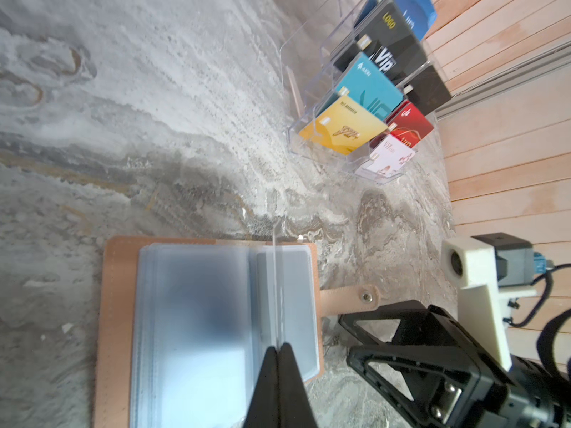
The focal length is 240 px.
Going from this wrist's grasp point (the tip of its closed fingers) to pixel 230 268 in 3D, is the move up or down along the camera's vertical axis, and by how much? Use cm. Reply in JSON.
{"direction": "up", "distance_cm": 2.1}

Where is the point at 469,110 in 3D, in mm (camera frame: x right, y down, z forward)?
(531, -279, 724)

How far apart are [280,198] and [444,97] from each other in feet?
0.825

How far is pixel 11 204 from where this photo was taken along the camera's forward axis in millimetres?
96

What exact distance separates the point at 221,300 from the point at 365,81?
204 mm

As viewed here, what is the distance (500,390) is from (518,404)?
0.58 inches

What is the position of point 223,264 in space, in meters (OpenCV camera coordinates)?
(-0.040, 0.030, 0.150)

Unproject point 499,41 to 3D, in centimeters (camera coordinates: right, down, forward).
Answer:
(47.6, -35.9, 56.5)

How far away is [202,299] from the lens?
136 mm

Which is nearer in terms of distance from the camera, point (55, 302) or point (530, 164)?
point (55, 302)

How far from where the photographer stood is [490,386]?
163mm

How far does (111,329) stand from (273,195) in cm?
13.5

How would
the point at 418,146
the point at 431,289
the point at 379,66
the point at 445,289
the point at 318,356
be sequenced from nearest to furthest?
the point at 318,356, the point at 379,66, the point at 431,289, the point at 445,289, the point at 418,146

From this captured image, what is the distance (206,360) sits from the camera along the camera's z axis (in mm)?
132

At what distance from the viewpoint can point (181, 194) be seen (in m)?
0.148

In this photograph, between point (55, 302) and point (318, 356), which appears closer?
point (55, 302)

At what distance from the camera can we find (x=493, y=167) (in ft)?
2.220

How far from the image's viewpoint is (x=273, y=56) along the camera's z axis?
0.235 metres

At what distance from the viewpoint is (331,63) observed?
0.203 meters

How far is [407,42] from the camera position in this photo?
216mm

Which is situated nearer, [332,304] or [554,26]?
[332,304]

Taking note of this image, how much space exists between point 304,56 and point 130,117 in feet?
0.686

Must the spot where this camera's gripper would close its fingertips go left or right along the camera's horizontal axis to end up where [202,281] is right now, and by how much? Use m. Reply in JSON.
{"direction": "left", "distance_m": 0.044}

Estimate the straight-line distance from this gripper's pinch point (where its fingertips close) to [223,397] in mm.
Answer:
70

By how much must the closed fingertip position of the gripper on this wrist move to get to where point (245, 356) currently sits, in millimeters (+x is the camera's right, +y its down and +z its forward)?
(-21, 30, 55)

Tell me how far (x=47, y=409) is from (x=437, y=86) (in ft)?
1.286

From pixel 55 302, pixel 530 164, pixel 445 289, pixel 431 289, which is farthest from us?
pixel 530 164
